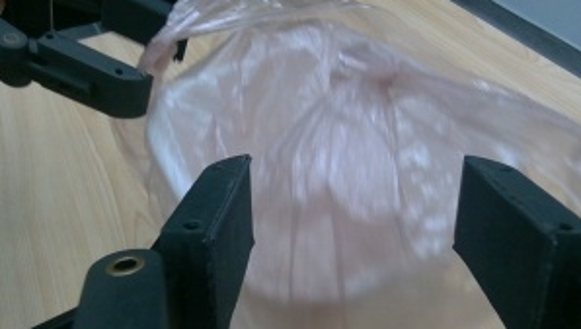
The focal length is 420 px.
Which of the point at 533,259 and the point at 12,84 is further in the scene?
the point at 12,84

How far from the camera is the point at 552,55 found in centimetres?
148.3

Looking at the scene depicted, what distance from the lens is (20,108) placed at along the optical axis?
421 mm

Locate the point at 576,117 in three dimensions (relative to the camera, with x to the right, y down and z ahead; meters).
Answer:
(0.289, -0.047, 0.407)

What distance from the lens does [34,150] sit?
383mm

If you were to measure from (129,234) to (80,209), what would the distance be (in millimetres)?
50

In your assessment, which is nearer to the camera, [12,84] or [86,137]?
[12,84]

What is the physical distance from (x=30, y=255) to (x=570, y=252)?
1.124ft

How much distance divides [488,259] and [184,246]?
0.188 ft

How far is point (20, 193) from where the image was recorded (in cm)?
35.1

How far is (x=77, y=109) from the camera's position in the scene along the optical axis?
1.375 feet

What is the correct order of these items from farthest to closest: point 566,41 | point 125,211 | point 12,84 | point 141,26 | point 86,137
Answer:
point 566,41, point 86,137, point 125,211, point 141,26, point 12,84

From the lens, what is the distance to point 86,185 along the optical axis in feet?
1.165

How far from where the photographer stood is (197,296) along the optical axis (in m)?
0.069

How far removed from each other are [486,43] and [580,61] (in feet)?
4.099

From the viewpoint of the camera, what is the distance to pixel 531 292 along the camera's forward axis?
0.069 meters

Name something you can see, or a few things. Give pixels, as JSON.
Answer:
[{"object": "puffed bag", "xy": [346, 121]}]

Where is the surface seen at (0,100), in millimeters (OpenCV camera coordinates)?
(-283, -63, 430)
